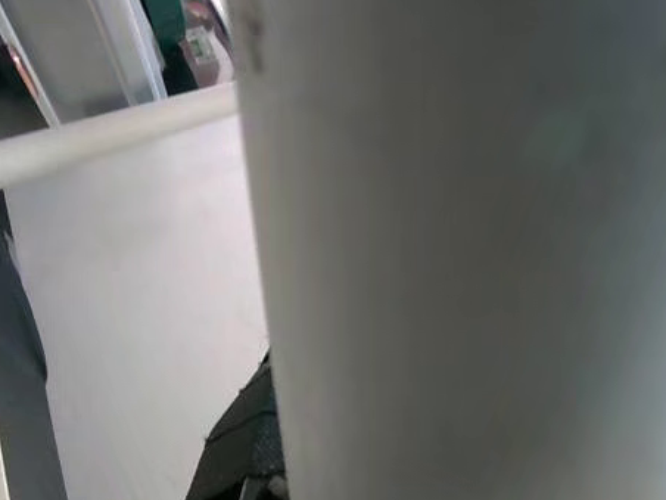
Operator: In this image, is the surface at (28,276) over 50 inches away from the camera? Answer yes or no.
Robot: No
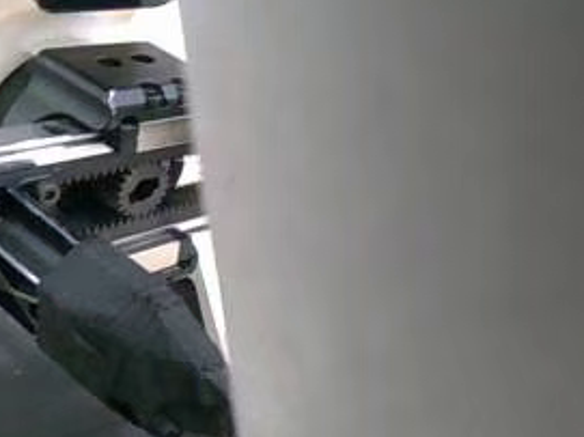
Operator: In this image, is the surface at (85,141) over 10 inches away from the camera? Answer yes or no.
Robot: No
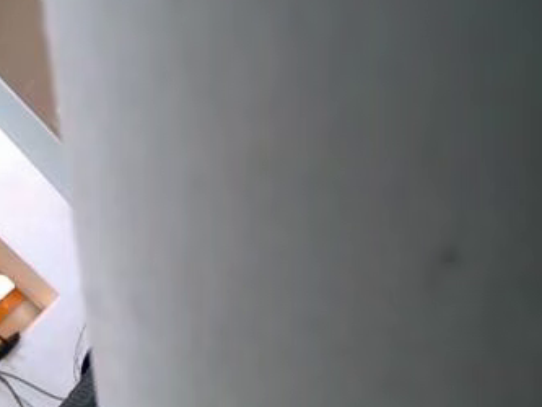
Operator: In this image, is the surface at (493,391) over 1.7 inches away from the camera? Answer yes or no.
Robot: Yes
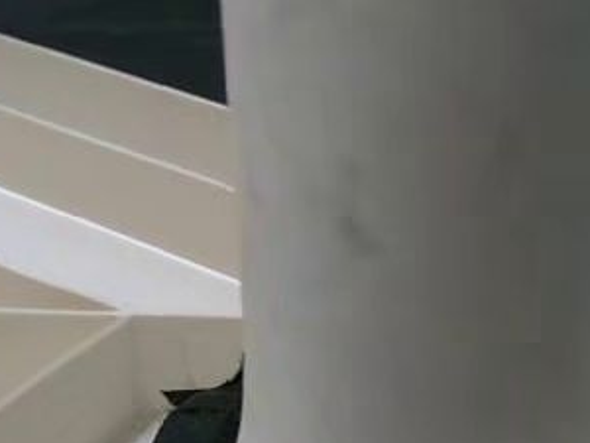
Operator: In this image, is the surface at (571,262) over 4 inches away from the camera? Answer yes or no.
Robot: No
